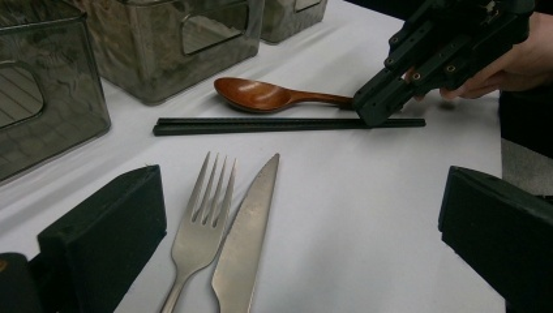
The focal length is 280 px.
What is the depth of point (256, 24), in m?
0.28
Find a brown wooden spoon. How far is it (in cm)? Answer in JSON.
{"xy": [258, 97], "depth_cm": 23.5}
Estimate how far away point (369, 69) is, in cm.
33.9
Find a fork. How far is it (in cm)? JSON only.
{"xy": [196, 243], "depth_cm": 14.9}
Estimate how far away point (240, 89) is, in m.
0.23
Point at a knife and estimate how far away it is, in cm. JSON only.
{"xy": [232, 282], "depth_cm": 13.7}
